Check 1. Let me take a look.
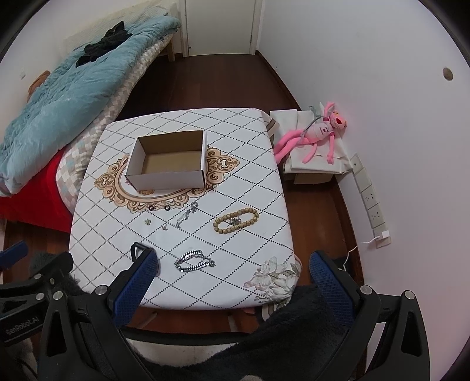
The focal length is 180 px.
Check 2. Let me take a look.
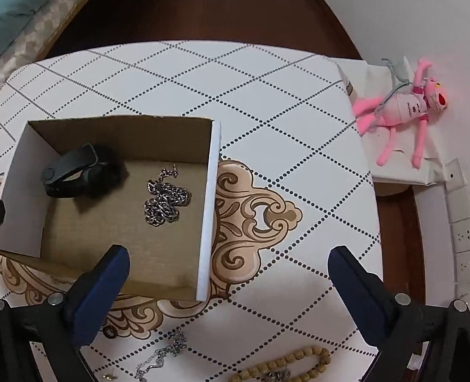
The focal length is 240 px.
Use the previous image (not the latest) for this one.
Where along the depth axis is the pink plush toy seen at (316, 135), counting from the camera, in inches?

31.2 in.

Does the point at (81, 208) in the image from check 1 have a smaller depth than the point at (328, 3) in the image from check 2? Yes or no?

Yes.

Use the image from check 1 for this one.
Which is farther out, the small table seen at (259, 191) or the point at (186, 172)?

The small table seen at (259, 191).

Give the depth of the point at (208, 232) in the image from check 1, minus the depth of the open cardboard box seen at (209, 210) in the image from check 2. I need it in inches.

9.0 in.

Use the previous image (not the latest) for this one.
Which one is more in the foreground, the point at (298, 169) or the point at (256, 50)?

The point at (298, 169).

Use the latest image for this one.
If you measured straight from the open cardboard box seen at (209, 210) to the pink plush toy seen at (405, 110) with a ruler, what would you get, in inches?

26.4 in.

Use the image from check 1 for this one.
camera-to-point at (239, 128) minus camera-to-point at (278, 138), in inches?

-12.5 in.

